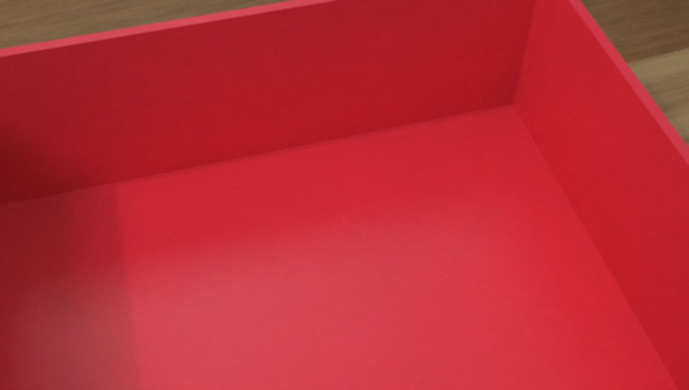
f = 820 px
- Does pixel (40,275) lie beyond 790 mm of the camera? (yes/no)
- no
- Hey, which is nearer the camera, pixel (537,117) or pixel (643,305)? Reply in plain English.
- Going with pixel (643,305).
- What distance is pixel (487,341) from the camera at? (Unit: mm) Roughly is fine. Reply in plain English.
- It's 312 mm away.
